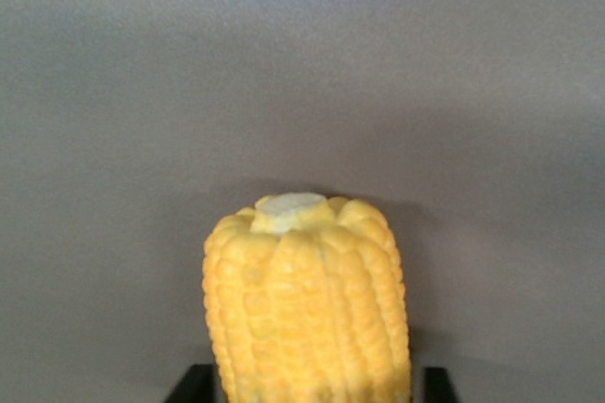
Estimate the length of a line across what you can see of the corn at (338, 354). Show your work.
True size ≈ 4.7 cm
Opposite edges: (217, 363), (409, 349)
Apparent size = √((409 − 217)² + (363 − 349)²) = 193 px
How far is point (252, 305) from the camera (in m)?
0.108
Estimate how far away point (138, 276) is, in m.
0.158
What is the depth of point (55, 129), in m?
0.146
